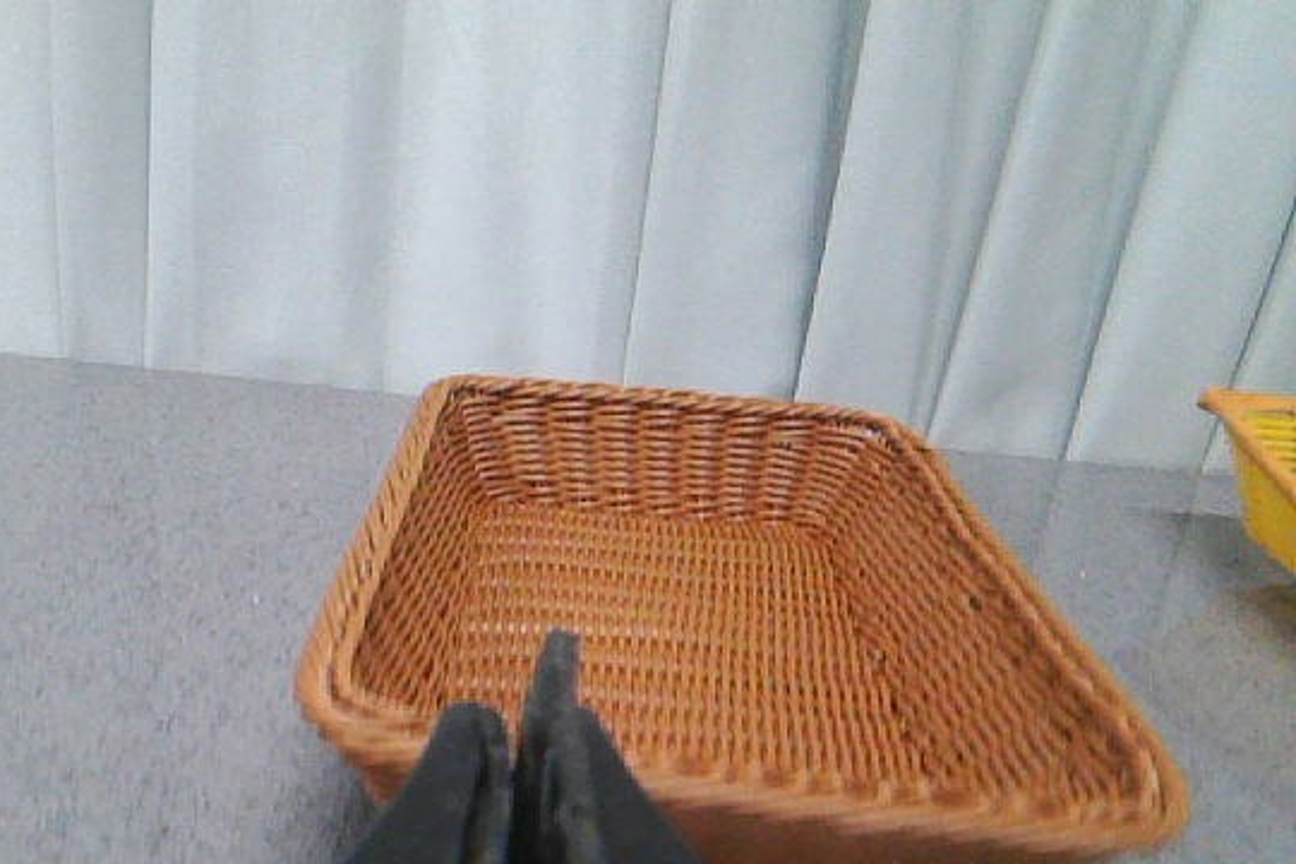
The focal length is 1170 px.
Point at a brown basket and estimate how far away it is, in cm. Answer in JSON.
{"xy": [846, 690], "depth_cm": 45.3}
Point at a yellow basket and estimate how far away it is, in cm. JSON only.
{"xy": [1261, 421], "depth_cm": 62.8}
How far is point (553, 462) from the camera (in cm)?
60.4
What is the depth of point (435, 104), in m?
0.719
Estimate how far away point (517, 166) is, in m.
0.732
